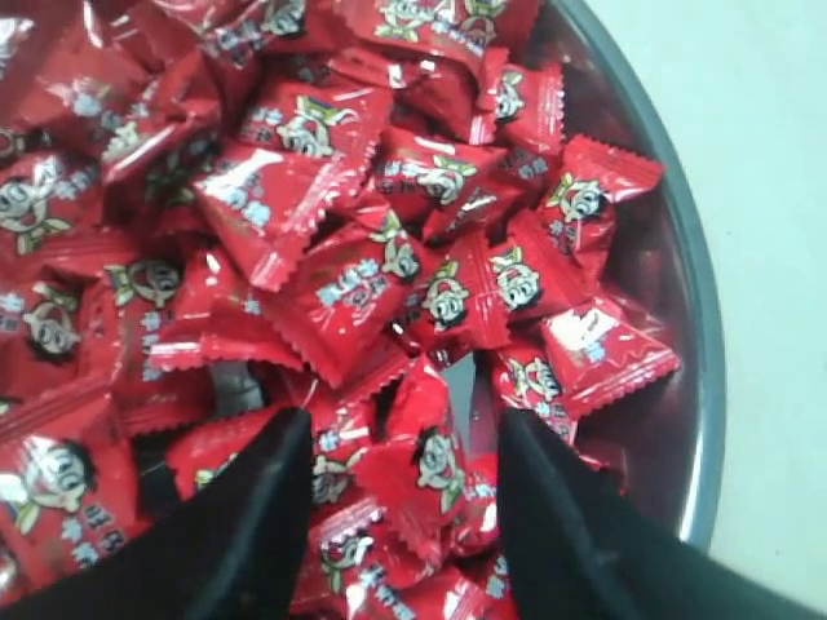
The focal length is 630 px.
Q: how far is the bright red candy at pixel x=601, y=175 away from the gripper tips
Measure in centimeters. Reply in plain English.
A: Measured at the fingertips, my distance to the bright red candy at pixel x=601, y=175 is 8.9 centimetres.
